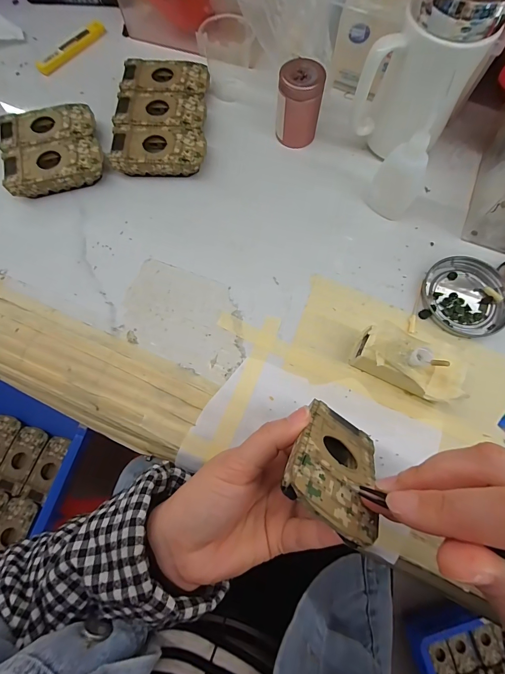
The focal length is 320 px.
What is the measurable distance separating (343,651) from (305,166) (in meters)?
0.47

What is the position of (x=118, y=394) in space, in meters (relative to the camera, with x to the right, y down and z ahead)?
(-0.112, 0.048, 0.272)

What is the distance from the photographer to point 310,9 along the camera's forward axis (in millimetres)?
337

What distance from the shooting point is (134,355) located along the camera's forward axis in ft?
0.95

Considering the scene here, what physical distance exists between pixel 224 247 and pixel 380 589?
0.43 meters

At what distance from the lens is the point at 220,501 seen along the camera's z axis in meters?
0.19

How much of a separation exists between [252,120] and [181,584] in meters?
0.44

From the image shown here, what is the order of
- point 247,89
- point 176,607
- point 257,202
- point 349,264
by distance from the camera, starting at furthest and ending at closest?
point 247,89
point 257,202
point 349,264
point 176,607

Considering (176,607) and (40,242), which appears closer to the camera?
(176,607)

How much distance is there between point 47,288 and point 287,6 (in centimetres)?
37.2

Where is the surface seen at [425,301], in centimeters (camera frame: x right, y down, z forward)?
(16.2, -3.3, 30.4)

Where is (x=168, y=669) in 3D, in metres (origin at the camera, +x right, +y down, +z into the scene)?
(-0.050, 0.198, 0.193)

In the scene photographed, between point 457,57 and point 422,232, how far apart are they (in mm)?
137

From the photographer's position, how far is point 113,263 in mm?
320

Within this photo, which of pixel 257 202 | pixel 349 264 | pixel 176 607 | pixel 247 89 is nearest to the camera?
pixel 176 607

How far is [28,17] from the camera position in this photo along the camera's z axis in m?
0.43

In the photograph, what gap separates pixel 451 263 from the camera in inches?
12.57

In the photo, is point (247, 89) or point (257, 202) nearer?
point (257, 202)

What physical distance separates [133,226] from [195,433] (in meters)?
0.22

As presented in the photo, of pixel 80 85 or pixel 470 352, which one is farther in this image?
pixel 80 85

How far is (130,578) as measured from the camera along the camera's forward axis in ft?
0.60

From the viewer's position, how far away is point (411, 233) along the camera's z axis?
33.1cm

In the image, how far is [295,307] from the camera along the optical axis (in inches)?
11.98
